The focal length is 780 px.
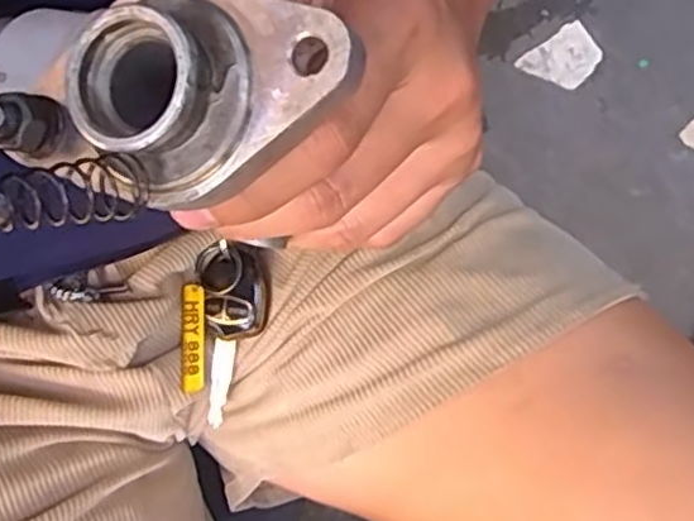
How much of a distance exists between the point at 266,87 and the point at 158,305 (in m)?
0.21

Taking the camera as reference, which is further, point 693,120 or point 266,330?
point 693,120

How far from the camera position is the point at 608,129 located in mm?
1138

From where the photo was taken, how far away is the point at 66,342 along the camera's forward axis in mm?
342

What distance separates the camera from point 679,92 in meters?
1.16

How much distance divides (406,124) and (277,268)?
0.18 meters

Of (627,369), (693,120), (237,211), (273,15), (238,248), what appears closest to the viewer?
(273,15)

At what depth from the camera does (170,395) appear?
37.2cm

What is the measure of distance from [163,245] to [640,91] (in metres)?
0.97

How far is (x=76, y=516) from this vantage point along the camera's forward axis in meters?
0.37

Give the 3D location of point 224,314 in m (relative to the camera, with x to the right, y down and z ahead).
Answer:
(-0.060, 0.026, 0.380)

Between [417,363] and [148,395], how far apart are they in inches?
5.03

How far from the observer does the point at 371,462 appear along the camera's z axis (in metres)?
0.37

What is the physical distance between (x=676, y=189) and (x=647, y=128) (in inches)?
4.01

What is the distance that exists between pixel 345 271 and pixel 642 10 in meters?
1.03

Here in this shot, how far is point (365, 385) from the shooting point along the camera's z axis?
0.37m

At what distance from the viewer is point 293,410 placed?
0.39 metres

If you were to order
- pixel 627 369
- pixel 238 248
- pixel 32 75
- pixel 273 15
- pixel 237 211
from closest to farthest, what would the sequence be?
pixel 273 15, pixel 237 211, pixel 32 75, pixel 627 369, pixel 238 248

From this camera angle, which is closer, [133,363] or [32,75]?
[32,75]

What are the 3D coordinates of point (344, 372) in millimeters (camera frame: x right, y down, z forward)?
(-1, 54, 376)

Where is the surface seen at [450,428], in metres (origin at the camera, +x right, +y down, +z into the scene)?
(0.046, 0.075, 0.351)

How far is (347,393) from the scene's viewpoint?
14.80 inches

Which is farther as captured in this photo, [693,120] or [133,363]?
[693,120]
